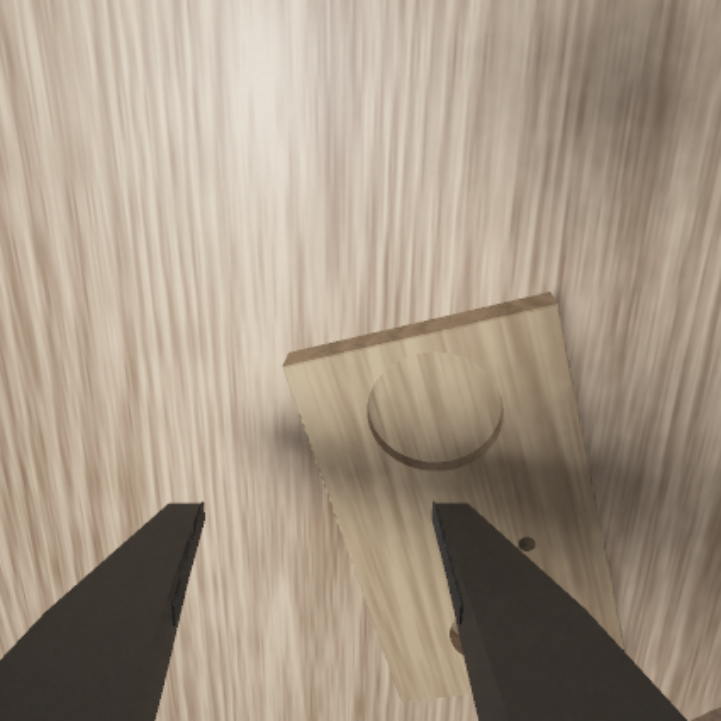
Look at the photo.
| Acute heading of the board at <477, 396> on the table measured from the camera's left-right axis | 74° |
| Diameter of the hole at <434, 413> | 4 centimeters |
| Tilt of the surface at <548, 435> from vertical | 90° |
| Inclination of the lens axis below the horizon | 65° |
